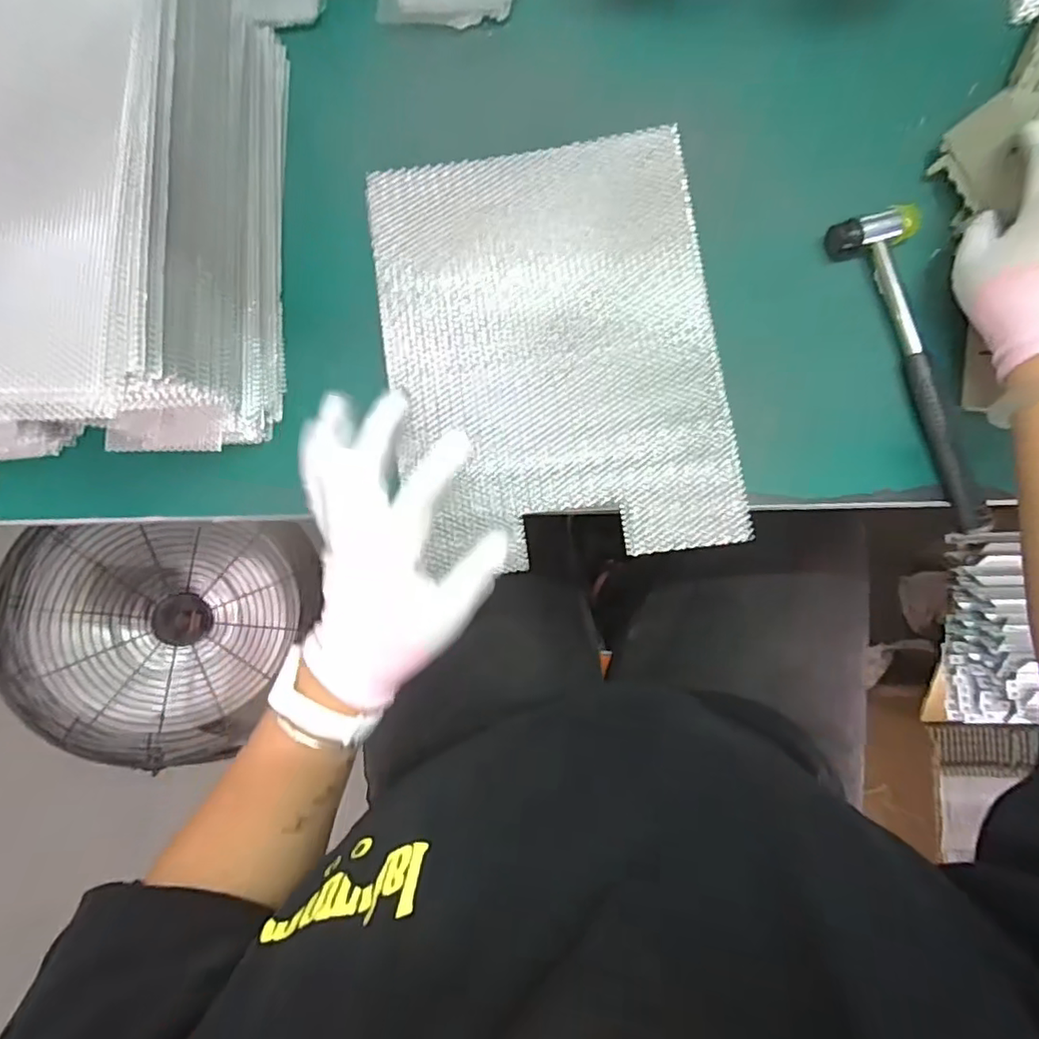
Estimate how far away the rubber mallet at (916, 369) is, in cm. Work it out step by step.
Edge pixels: (885, 210), (961, 531)
True size ~ 23.9 cm
Size in the image = sqrt((961 - 885)**2 + (531 - 210)**2) = 330 px
Focal length ~ 600 px
Distance from the camera = focal length * true size / size in the image = 600 * 23.9 / 330 = 43.5 cm
